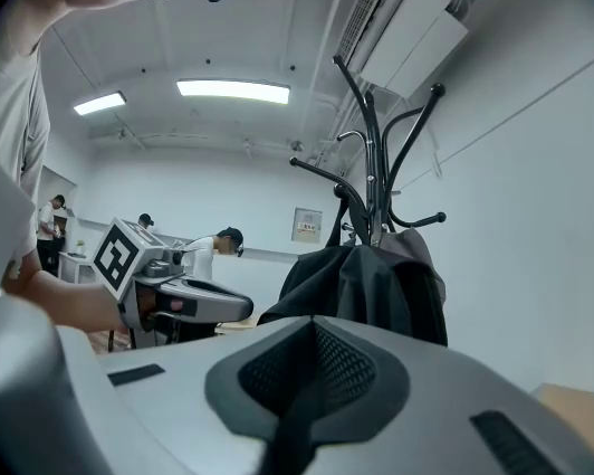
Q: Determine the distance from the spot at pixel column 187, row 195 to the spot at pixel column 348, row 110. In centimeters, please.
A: The distance is about 267.2 cm.
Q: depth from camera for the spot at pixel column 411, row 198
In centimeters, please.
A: It's about 133.0 cm away.
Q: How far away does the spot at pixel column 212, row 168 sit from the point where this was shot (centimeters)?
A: Depth: 262.1 cm.
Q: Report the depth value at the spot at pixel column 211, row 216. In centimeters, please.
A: 253.2 cm, roughly.
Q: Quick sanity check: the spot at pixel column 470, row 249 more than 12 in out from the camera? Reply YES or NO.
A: YES
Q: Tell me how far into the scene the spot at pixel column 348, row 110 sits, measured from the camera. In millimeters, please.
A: The spot at pixel column 348, row 110 sits about 1691 mm away.
